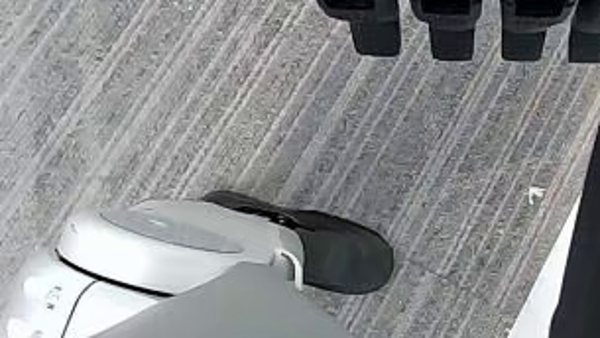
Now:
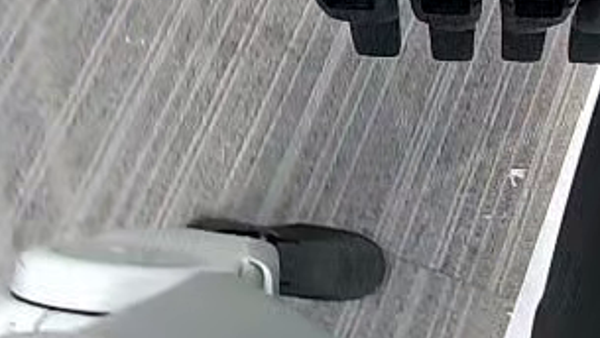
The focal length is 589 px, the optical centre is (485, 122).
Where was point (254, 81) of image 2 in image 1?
[293, 63]
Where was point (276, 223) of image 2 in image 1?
[294, 206]
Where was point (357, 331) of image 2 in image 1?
[357, 325]
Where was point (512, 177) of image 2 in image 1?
[530, 195]
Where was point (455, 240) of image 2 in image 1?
[465, 250]
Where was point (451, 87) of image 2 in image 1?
[484, 97]
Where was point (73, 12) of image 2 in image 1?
out of view
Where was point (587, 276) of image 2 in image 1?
on the gripper
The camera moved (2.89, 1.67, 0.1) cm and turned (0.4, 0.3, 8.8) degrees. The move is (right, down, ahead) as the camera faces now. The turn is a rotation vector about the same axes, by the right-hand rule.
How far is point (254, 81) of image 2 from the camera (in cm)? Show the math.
In image 1: (293, 63)
Lens distortion: small
With the camera's turn undone = (293, 63) rotated by (-0.4, -0.3, -8.8) degrees = (283, 97)
Shift in x = 283 - 254 = 29 px
Pixels from centre = 283 - 485 = -202 px
Depth = (focal length × move right - pixels from centre × move ahead) / shift = (589 × 2.89 - (-202) × 0.1) / 29 = (1702.21 - (-20.2)) / 29 = 1722.41 / 29 = 59.4 cm
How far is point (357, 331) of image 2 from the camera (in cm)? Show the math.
In image 1: (357, 325)
Lens distortion: small
With the camera's turn undone = (357, 325) rotated by (-0.4, -0.3, -8.8) degrees = (386, 347)
Shift in x = 386 - 357 = 29 px
Pixels from centre = 386 - 485 = -99 px
Depth = (focal length × move right - pixels from centre × move ahead) / shift = (589 × 2.89 - (-99) × 0.1) / 29 = (1702.21 - (-9.9)) / 29 = 1712.11 / 29 = 59.0 cm
